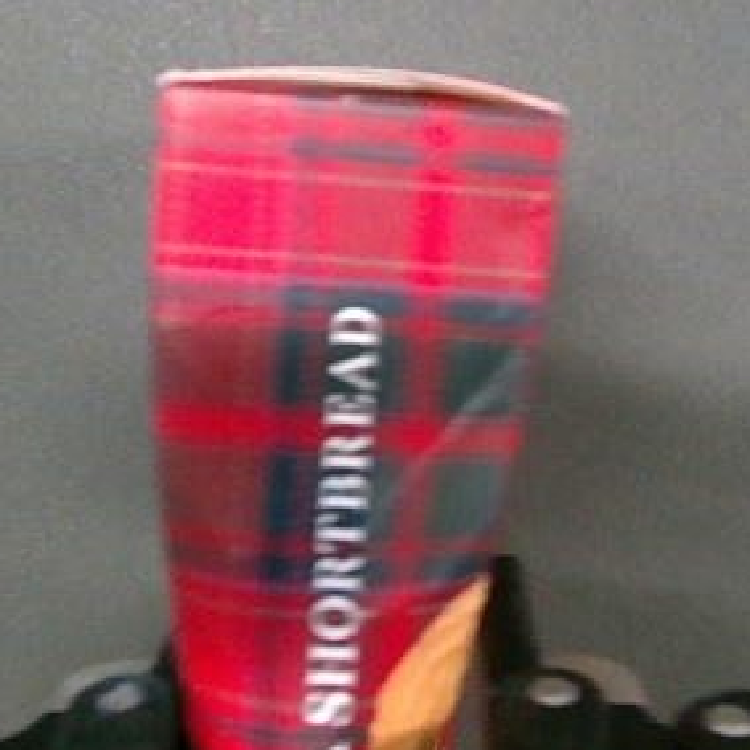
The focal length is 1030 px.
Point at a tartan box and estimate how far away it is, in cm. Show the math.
Position in the image: (351, 215)
Endpoints: (159, 469), (505, 492)
Apparent size = √((505 − 159)² + (492 − 469)²) = 347 px
True size ≈ 3.9 cm
Distance from the camera = focal length × true size / apparent size = 1030 × 3.9 / 347 = 11.6 cm
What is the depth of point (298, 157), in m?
0.108
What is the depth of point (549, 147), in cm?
11.4
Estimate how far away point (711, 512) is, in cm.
20.8
